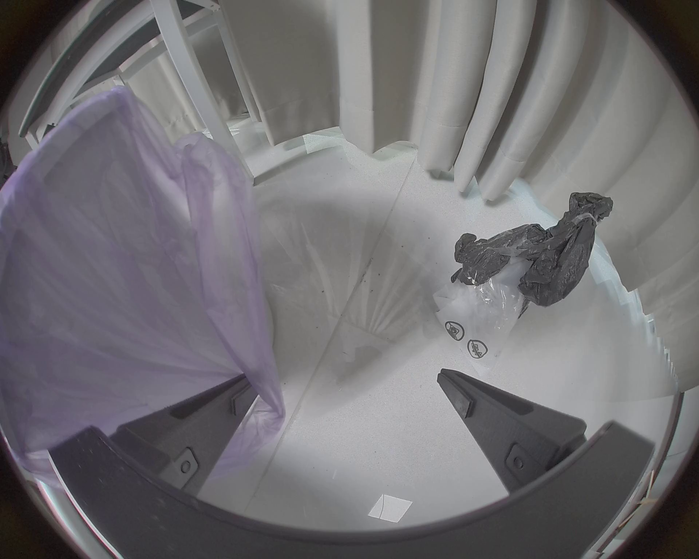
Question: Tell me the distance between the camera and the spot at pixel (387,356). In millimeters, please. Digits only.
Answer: 201

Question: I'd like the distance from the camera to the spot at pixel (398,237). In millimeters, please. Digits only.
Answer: 258

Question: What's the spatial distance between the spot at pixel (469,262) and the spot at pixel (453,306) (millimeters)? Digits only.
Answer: 50

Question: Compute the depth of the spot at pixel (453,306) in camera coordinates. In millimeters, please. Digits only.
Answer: 181

